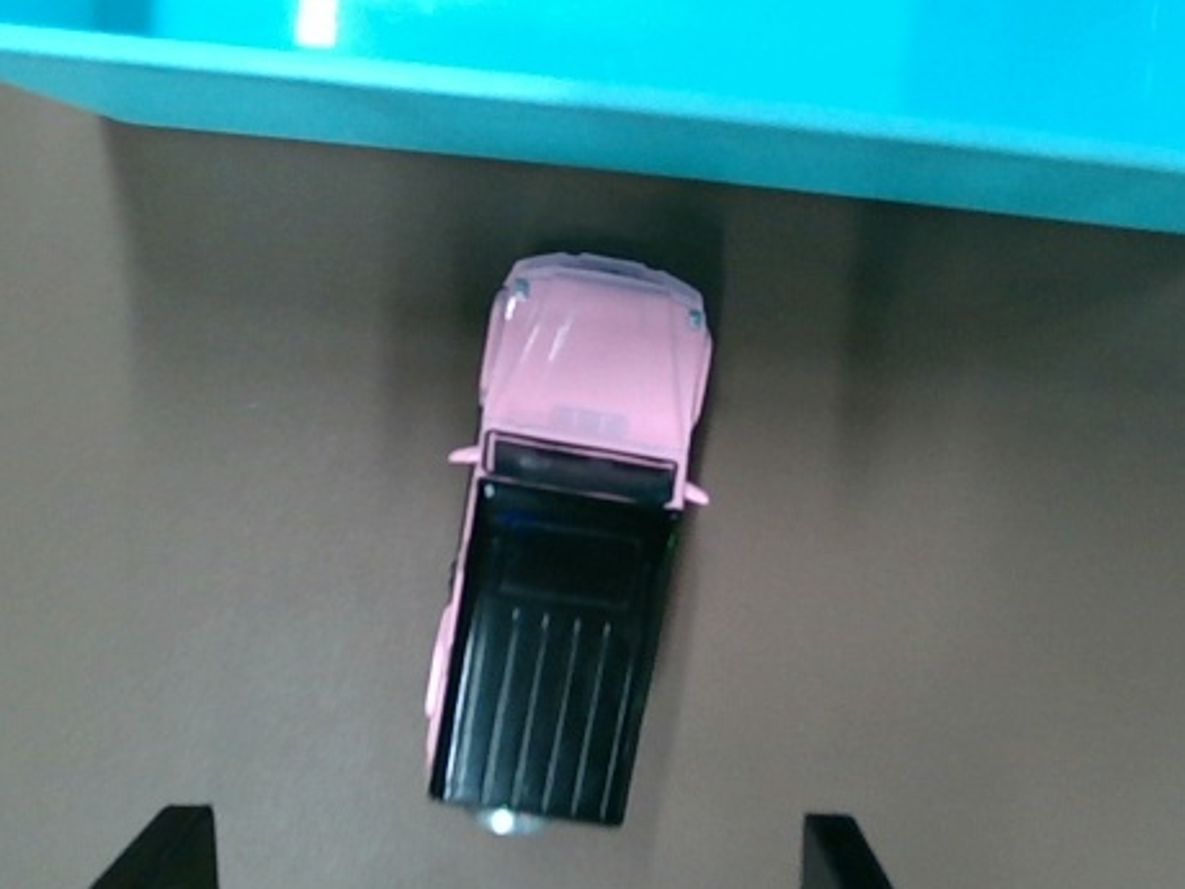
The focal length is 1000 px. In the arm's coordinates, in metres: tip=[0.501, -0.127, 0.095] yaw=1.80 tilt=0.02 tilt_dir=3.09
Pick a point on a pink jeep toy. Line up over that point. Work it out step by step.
Pink jeep toy: pixel (596, 344)
Going straight down, the gripper lands at: (531, 706)
Gap right in the image ≈ 0.015 m
Gap up in the image ≈ 0.082 m
Image right, in the arm's axes = (cos(yaw), sin(yaw)) = (cos(1.80), sin(1.80)) = (-0.227, 0.974)
Image up, in the arm's axes = (-sin(yaw), cos(yaw)) = (-0.974, -0.227)
Move = gap right × image right + gap up × image up = 0.015 × (-0.227, 0.974) + 0.082 × (-0.974, -0.227) = (-0.083, -0.004) m
New position = tip + move = (0.501, -0.127) + (-0.083, -0.004) = (0.418, -0.131) m
Length of the move = √((-0.083)² + (-0.004)²) = 0.083 m
Already lined up (within 0.02 m)? 0.083 ≥ 0.02, so no
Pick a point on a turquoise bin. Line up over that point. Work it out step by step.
Turquoise bin: pixel (1101, 34)
Going straight down, the gripper lands at: (531, 706)
Gap right in the image ≈ 0.144 m
Gap up in the image ≈ 0.159 m
Image right, in the arm's axes = (cos(yaw), sin(yaw)) = (cos(1.80), sin(1.80)) = (-0.227, 0.974)
Image up, in the arm's axes = (-sin(yaw), cos(yaw)) = (-0.974, -0.227)
Move = gap right × image right + gap up × image up = 0.144 × (-0.227, 0.974) + 0.159 × (-0.974, -0.227) = (-0.188, 0.104) m
New position = tip + move = (0.501, -0.127) + (-0.188, 0.104) = (0.313, -0.023) m
Length of the move = √((-0.188)² + 0.104²) = 0.215 m
Already lined up (within 0.02 m)? 0.215 ≥ 0.02, so no
